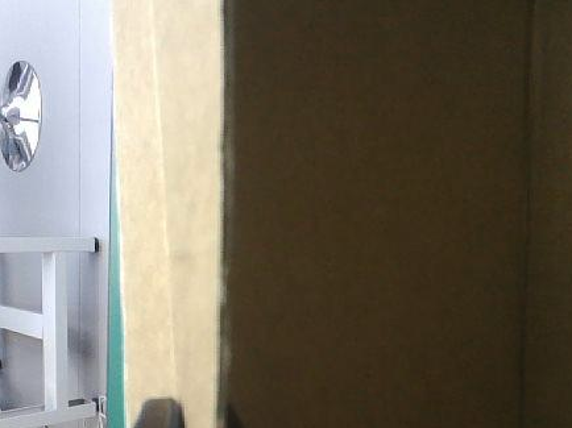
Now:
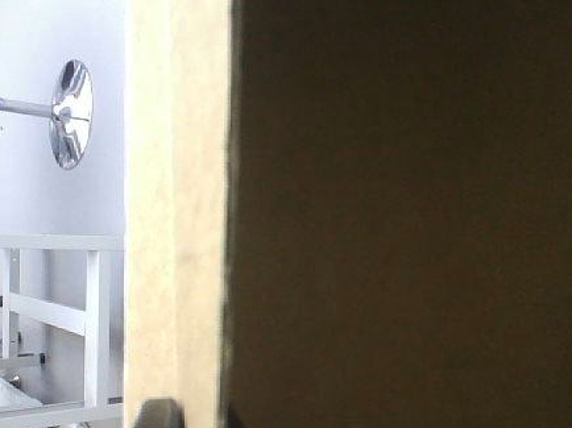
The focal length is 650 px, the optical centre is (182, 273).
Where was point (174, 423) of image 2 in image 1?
on the gripper
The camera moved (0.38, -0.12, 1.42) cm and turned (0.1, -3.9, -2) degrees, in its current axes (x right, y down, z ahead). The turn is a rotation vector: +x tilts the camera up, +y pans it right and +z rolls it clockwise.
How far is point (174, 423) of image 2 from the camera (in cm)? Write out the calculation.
Match in image 1: it moves with the camera, so can't triangulate
Depth by eye: about 10.4 cm
